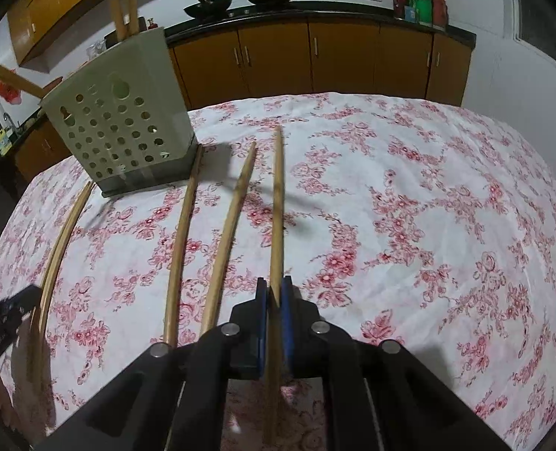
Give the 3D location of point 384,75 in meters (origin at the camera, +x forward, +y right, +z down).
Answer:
(1.077, 0.662, -0.929)

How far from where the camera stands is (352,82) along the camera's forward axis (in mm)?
1146

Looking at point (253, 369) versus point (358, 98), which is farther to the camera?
point (358, 98)

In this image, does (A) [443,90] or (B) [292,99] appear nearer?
(B) [292,99]

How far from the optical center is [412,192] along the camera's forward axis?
169 mm

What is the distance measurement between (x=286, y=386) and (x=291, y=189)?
0.142 meters

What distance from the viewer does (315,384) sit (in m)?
0.097

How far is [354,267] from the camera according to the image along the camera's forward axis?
13.5 centimetres

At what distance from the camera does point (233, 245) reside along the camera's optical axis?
6.08 inches

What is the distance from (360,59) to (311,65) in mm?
302

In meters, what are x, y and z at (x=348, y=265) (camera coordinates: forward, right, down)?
(0.137, 0.044, 0.025)

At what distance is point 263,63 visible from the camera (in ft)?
3.474

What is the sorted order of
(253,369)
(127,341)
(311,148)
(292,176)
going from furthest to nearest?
1. (311,148)
2. (292,176)
3. (127,341)
4. (253,369)

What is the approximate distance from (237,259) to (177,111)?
14.2 centimetres

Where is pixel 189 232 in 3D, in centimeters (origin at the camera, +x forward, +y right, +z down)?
(16.6, -6.8, 0.5)

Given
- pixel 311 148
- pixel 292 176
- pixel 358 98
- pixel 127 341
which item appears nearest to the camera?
pixel 127 341

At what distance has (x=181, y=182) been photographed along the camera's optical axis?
204 millimetres

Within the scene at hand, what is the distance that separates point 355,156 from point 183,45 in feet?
4.361

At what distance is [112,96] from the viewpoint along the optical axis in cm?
12.5

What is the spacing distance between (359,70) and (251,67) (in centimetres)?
64.1

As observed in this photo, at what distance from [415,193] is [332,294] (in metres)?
0.116

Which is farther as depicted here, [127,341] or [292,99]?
[292,99]

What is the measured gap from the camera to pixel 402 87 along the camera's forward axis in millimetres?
1127
